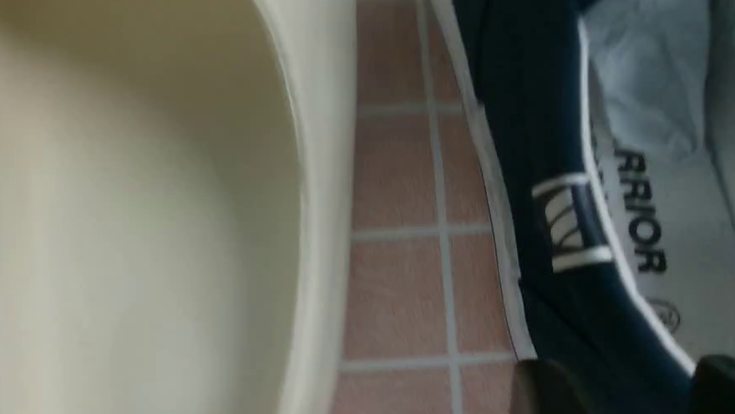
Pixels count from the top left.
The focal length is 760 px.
What's the camera's distance to pixel (497, 64)?
(A) 363mm (B) 190mm
B
Next: pixel (89, 117) or pixel (643, 343), which is closer to the camera?
(A) pixel (89, 117) (B) pixel (643, 343)
B
How far is pixel (83, 120) from where the picture was taken?
(A) 210mm (B) 316mm (C) 139mm
A
Camera-to-pixel (268, 360) range?
(A) 811mm (B) 504mm (C) 194mm (D) 313mm
C
What's the length of the vector from pixel (161, 44) to pixel (268, 360)?
(A) 30mm (B) 17mm (C) 97mm (D) 54mm
C
Depth to pixel (485, 401), please.
(A) 102mm (B) 221mm (C) 326mm (D) 150mm
B
Now find how far pixel (643, 343) is from pixel (89, 117).
(A) 302mm (B) 78mm (C) 154mm
C
Compute the depth of pixel (161, 44) in camera coordinates.
(A) 429mm (B) 221mm
B
